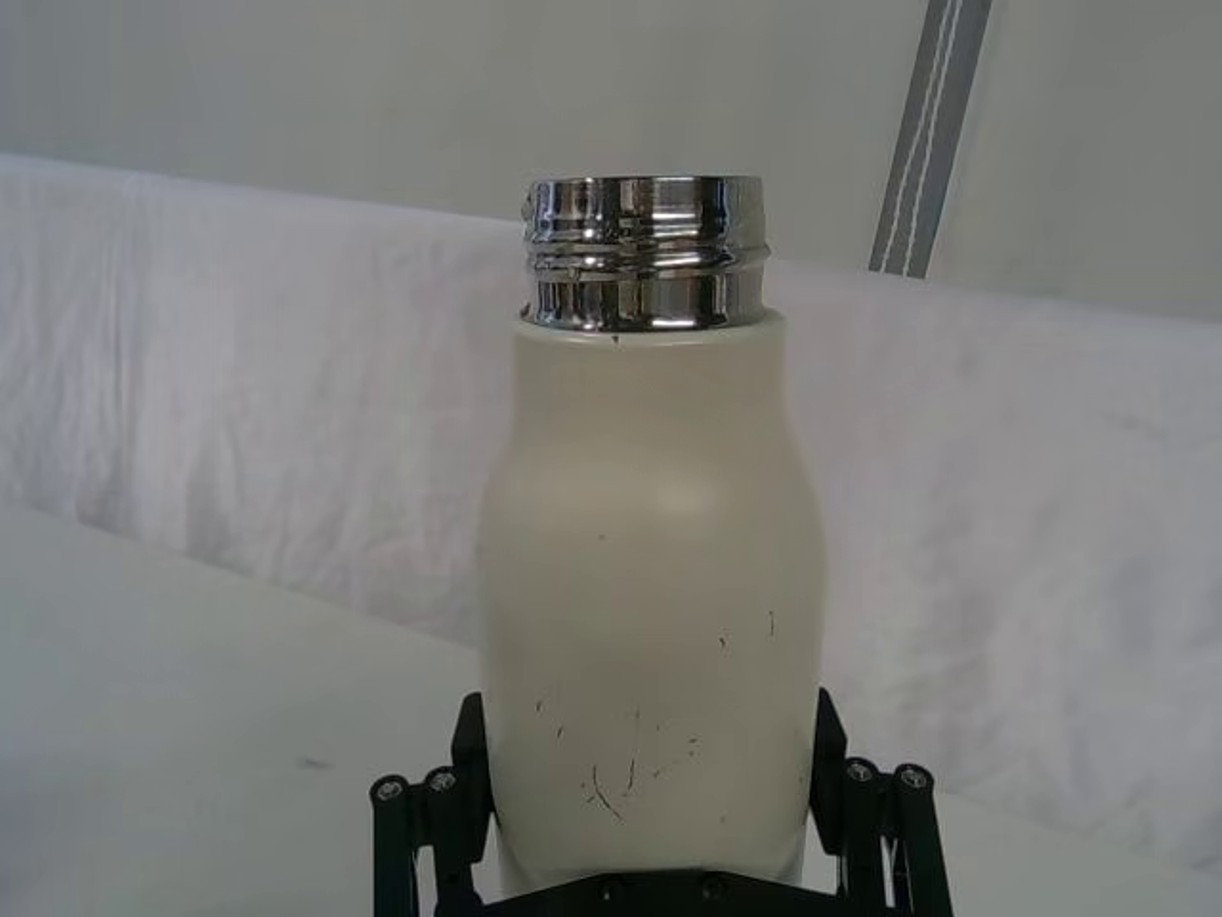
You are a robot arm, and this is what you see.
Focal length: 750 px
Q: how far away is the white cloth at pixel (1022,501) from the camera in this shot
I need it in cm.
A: 49.0 cm
